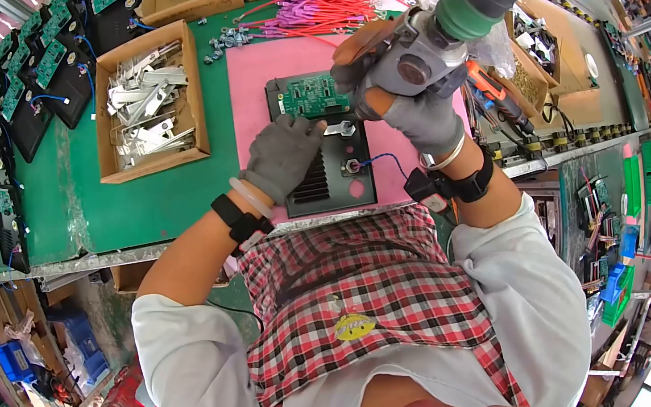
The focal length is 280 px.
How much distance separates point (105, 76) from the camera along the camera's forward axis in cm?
31.4

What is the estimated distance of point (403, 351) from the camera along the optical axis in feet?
0.713

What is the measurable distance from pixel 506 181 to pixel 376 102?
0.643 feet

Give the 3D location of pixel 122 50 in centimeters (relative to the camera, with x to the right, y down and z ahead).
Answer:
(-31.3, -24.2, 29.1)

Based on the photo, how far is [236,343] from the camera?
30.1cm

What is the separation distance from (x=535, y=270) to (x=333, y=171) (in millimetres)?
285

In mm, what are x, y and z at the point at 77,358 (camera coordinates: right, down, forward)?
(-1126, 738, 708)

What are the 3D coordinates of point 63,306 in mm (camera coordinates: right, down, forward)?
(-1370, 566, 864)

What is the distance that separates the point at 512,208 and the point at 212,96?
0.436 metres

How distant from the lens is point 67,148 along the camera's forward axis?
1.084ft

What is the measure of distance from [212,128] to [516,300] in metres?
0.422

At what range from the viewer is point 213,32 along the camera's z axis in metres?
0.363

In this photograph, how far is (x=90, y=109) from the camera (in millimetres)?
326

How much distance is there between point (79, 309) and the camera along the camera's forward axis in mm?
907

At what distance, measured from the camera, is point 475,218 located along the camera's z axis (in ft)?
0.966

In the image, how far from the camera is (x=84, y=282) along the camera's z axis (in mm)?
925

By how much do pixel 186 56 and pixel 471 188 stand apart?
1.303 feet

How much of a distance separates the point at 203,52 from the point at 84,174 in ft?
0.973
